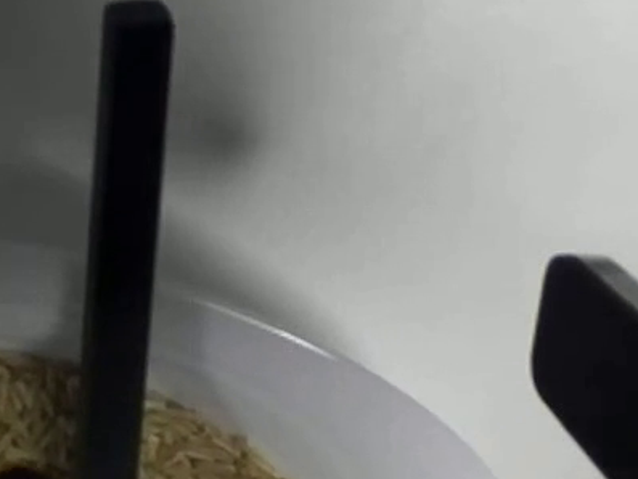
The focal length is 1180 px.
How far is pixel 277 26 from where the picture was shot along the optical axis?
22.8cm

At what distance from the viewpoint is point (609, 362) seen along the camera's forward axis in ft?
0.523

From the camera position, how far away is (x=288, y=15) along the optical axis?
0.227 metres

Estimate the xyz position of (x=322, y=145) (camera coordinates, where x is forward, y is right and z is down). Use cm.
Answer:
(24.0, 0.0, -1.9)

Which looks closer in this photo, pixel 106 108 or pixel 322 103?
pixel 106 108

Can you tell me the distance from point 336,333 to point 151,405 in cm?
4.3

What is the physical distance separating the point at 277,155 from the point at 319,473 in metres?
0.068

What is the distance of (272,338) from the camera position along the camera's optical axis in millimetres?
237

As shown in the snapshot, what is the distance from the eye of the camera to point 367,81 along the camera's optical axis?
0.237 m

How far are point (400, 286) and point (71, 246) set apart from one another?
0.070 metres

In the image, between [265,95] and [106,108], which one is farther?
[265,95]

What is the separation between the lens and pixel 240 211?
242 millimetres

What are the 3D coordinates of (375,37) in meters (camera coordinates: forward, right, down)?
(0.234, 0.010, -0.039)

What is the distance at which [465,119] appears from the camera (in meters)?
0.246

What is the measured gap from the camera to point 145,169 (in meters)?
0.175

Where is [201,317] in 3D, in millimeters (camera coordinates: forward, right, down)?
(235, -23, 16)

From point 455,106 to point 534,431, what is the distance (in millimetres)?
80

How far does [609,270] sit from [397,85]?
0.271 ft

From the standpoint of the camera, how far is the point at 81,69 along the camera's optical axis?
0.221m
